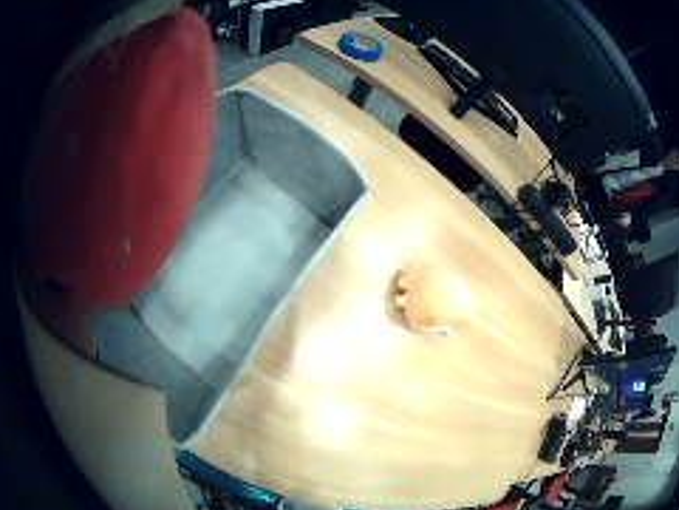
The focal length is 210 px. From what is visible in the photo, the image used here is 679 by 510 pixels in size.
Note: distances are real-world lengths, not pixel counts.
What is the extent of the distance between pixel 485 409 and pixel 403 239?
455mm

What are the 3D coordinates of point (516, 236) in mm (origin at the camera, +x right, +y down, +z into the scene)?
(1138, -110, 1065)

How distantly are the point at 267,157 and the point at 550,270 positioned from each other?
172.1 centimetres

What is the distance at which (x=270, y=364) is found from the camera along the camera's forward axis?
0.31 meters

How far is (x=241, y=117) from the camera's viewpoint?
0.27 m

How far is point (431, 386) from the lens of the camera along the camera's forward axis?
1.144ft

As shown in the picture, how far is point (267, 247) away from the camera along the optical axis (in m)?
0.34

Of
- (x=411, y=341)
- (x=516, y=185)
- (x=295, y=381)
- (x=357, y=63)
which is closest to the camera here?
(x=295, y=381)

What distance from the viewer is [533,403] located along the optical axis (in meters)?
0.38

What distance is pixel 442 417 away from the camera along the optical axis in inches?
13.25

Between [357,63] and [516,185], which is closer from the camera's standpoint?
[357,63]

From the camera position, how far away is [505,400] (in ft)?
1.21

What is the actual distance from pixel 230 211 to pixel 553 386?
3.760 ft

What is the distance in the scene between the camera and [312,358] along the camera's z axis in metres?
0.32

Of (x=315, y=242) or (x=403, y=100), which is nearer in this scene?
(x=315, y=242)

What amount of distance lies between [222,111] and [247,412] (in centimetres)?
42.1

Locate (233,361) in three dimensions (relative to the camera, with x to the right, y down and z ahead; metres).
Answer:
(-0.163, 0.153, 0.290)

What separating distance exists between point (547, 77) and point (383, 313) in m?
0.71

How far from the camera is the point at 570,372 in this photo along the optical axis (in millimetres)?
495

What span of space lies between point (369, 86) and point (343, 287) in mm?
915

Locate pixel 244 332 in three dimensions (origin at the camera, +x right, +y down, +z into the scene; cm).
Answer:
(-14.5, 11.4, 30.6)

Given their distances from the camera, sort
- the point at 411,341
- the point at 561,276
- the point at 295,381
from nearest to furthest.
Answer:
1. the point at 295,381
2. the point at 411,341
3. the point at 561,276
